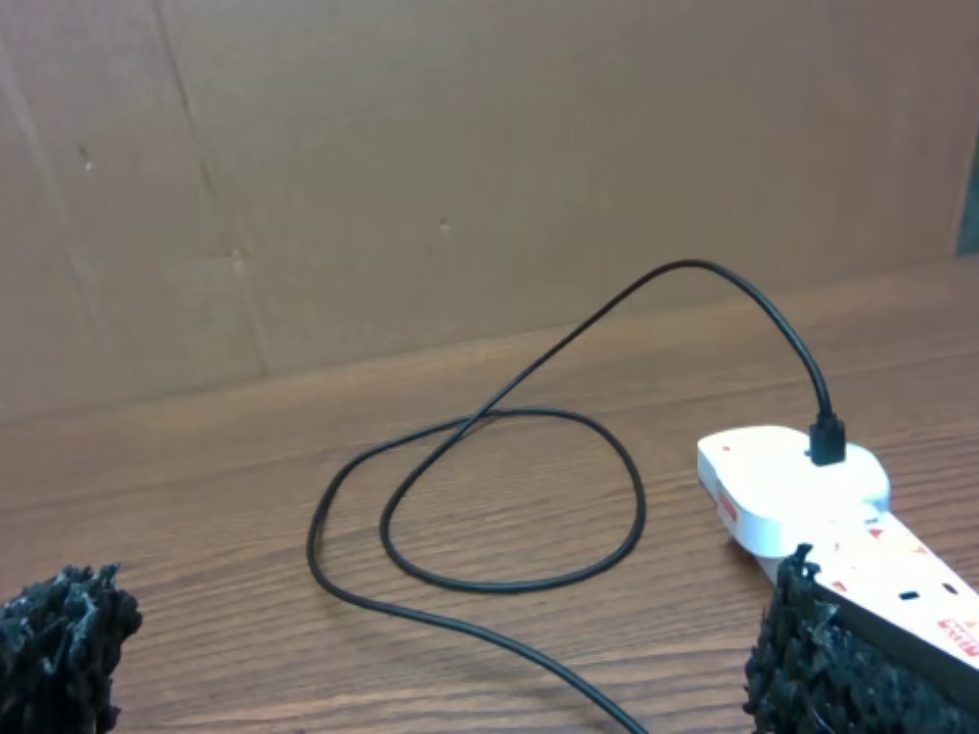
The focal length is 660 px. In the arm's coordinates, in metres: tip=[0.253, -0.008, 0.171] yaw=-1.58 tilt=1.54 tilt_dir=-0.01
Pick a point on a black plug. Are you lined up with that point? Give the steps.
Black plug: at (827, 451)
Where the gripper would land if lowered vertically: below the image
Gap right in the image ≈ 0.151 m
Gap up in the image ≈ 0.178 m
Image right, in the arm's axes = (cos(yaw), sin(yaw)) = (cos(-1.58), sin(-1.58)) = (-0.009, -1.000)
Image up, in the arm's axes = (-sin(yaw), cos(yaw)) = (1.000, -0.009)
Move = gap right * image right + gap up * image up = 0.151 * (-0.009, -1.000) + 0.178 * (1.000, -0.009) = (0.177, -0.153) m
New position = tip + move = (0.253, -0.008) + (0.177, -0.153) = (0.430, -0.161) m
Length of the move = sqrt(0.177^2 + (-0.153)^2) = 0.234 m
Lined up (within 0.02 m)? 0.234 >= 0.02, so no
